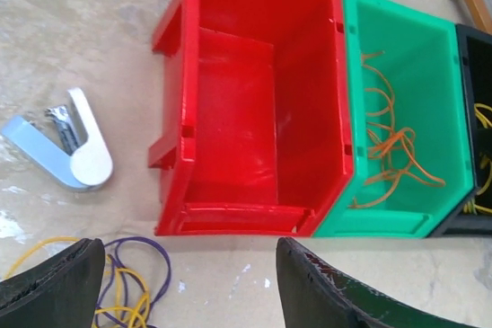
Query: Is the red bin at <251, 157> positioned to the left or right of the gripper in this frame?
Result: right
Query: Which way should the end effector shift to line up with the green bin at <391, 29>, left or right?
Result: right
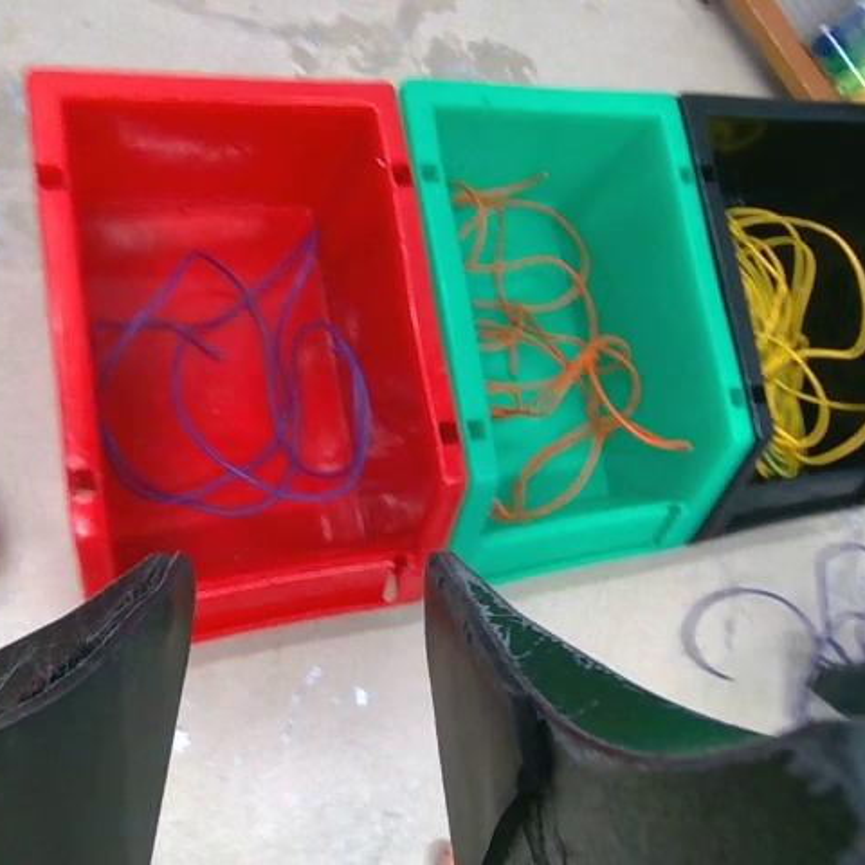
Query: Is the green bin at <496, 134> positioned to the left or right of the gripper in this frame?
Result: right
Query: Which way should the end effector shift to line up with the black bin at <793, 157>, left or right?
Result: right
